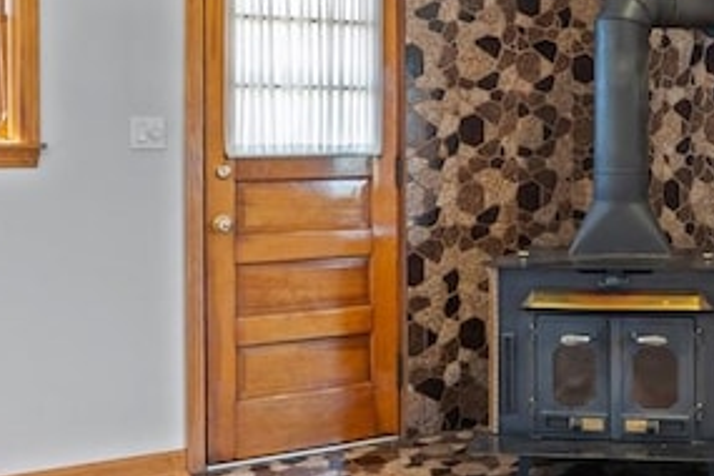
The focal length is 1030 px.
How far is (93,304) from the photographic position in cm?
362

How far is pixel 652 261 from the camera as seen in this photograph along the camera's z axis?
3.24 metres

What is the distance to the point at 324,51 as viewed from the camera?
386 centimetres

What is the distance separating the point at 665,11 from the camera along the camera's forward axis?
11.7 ft

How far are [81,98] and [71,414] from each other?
1.04 metres

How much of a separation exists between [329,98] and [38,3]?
3.36 feet

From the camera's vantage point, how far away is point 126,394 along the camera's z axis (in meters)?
3.68

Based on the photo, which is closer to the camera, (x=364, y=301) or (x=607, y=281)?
(x=607, y=281)

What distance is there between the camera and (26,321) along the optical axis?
354cm

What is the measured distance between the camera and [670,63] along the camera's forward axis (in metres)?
4.02

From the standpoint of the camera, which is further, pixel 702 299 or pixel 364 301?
pixel 364 301

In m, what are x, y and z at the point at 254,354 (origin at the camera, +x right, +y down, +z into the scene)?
(-0.36, 0.41, 3.84)

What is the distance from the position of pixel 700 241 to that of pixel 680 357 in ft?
2.99

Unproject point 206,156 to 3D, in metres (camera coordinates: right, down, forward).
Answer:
(-0.51, -0.29, 3.72)

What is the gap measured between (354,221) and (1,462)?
1.41 metres

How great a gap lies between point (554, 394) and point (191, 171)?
1469 millimetres

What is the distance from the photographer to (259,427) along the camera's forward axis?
385 centimetres

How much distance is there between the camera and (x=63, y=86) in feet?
11.6

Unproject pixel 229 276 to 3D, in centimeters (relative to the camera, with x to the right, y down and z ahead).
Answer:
(-44, 13, 379)

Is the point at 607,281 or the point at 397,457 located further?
the point at 397,457

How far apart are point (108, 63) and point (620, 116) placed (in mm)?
1755
